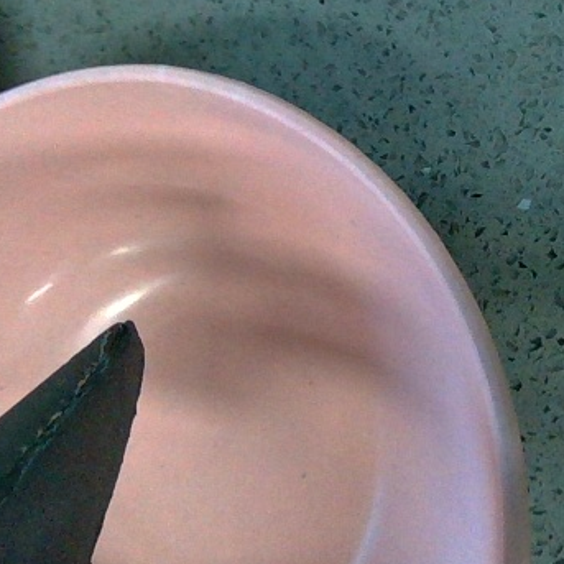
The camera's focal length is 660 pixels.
Operator: The bowl at pixel [324, 428] — how much sideways and how much up or down to line up?
[A] 10mm left and 45mm down [B] 10mm left and 45mm up
Robot: A
Operator: Determine if the end effector, advanced 10mm along its pointing direction, would still be short of the bowl at pixel [324, 428].
[A] Yes [B] No
Robot: A
